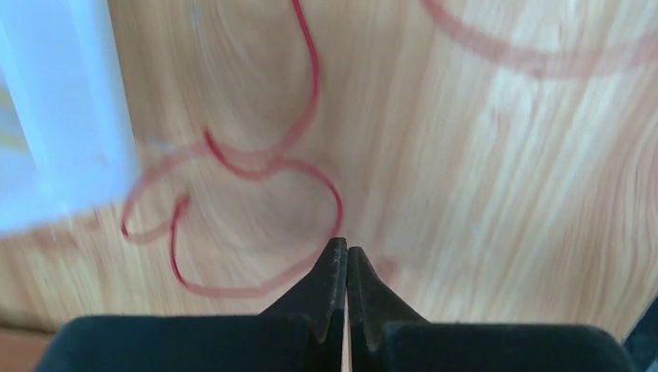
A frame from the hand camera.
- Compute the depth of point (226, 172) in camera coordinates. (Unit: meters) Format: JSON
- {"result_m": 0.172}
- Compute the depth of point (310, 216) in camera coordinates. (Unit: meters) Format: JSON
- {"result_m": 0.175}
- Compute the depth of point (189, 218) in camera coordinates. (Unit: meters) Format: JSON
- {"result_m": 0.188}
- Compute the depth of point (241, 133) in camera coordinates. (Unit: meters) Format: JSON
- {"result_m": 0.162}
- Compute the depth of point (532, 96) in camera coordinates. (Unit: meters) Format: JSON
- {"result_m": 0.135}
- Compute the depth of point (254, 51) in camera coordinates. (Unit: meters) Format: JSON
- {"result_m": 0.146}
